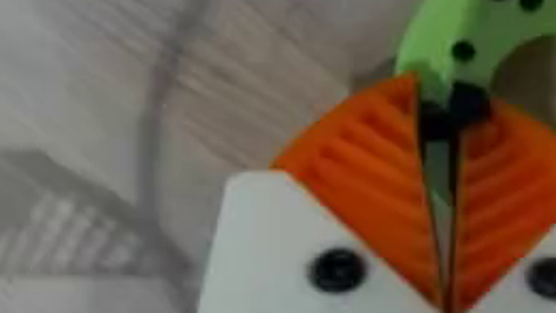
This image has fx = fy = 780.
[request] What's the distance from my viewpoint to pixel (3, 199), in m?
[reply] 0.272 m
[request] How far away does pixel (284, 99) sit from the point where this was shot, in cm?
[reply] 23.4 cm
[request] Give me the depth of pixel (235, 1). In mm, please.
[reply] 228 mm
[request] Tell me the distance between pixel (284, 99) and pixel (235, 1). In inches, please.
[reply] 1.3 in
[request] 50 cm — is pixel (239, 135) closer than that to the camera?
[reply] yes
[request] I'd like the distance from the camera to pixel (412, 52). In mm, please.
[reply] 200 mm
